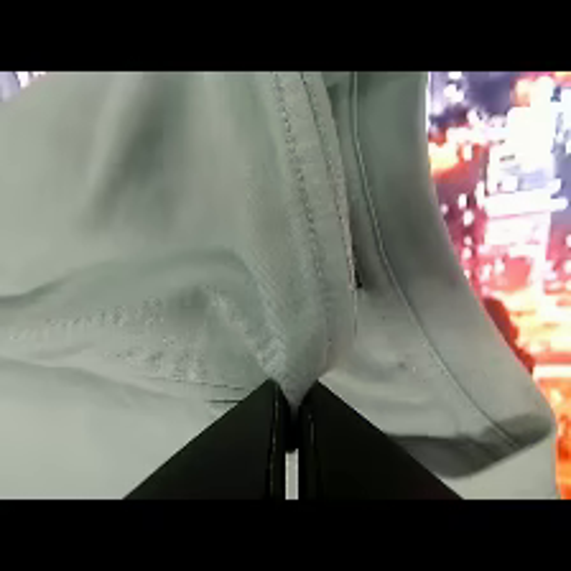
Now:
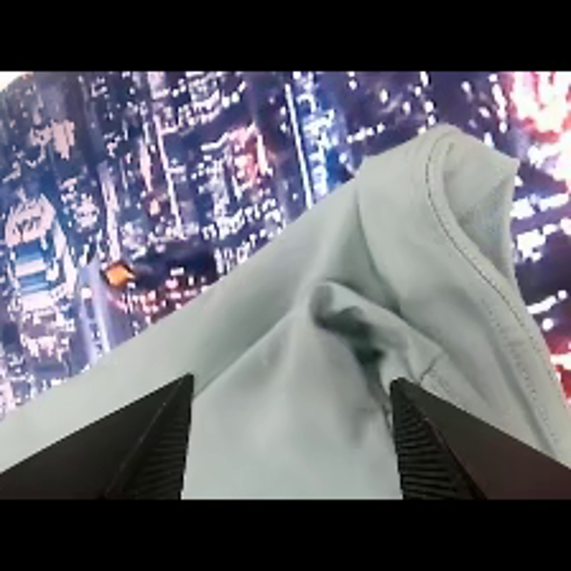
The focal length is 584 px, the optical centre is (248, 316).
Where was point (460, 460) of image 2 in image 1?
on the gripper
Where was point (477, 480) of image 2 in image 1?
on the gripper
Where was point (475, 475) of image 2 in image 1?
on the gripper
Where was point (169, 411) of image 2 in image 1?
on the gripper
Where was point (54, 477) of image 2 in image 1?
on the gripper
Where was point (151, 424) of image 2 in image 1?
on the gripper
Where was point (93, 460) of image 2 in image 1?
on the gripper
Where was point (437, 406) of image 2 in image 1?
on the gripper
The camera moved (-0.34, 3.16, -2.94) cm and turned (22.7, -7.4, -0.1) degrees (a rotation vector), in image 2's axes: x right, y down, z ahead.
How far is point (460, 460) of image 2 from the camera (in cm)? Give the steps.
Same point in image 1: it moves with the camera, so can't triangulate
Depth by eye ≈ 12.5 cm
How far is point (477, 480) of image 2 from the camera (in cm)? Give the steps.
Same point in image 1: it moves with the camera, so can't triangulate
Depth by eye ≈ 11.8 cm
